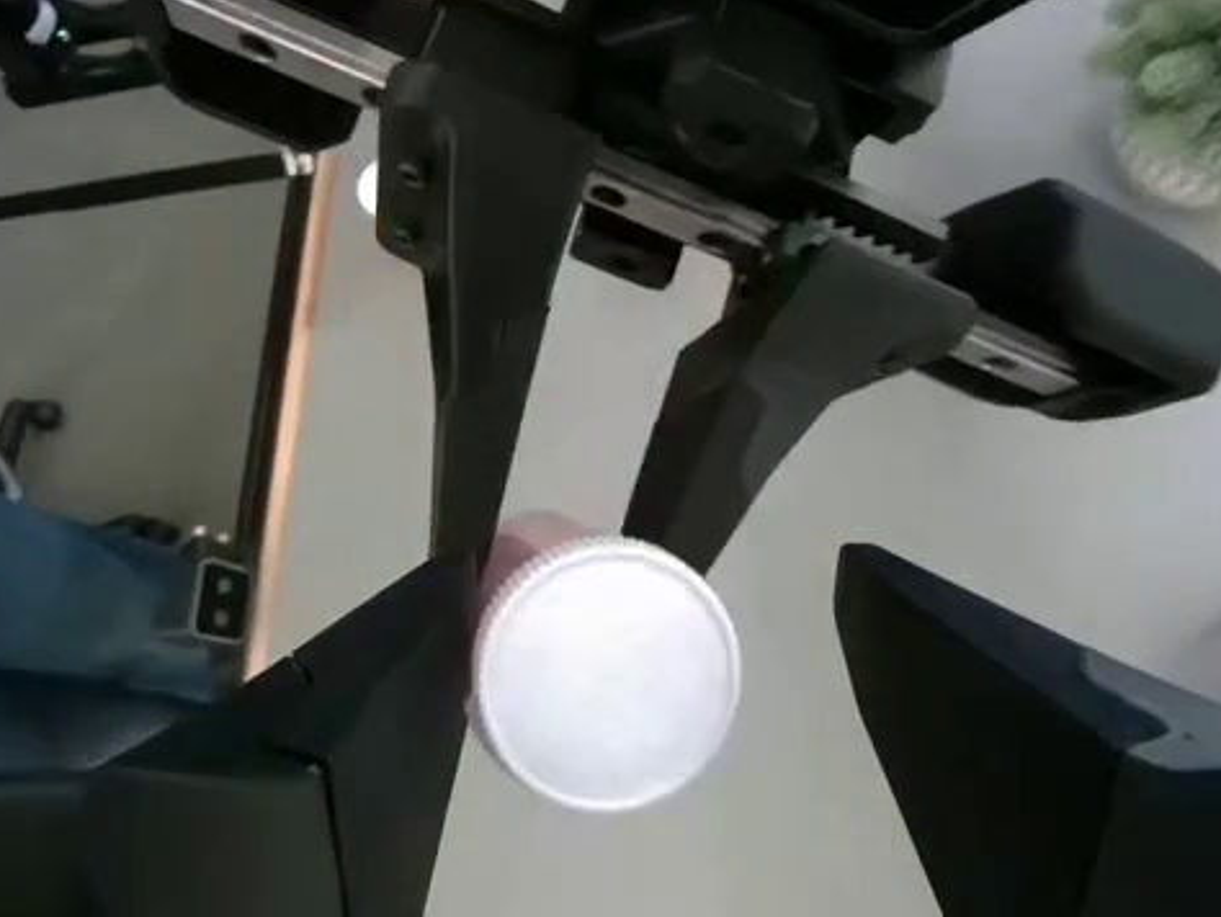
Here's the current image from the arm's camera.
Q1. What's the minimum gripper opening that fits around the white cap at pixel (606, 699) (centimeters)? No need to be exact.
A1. 3 cm

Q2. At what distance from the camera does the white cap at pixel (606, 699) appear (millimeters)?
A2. 83 mm

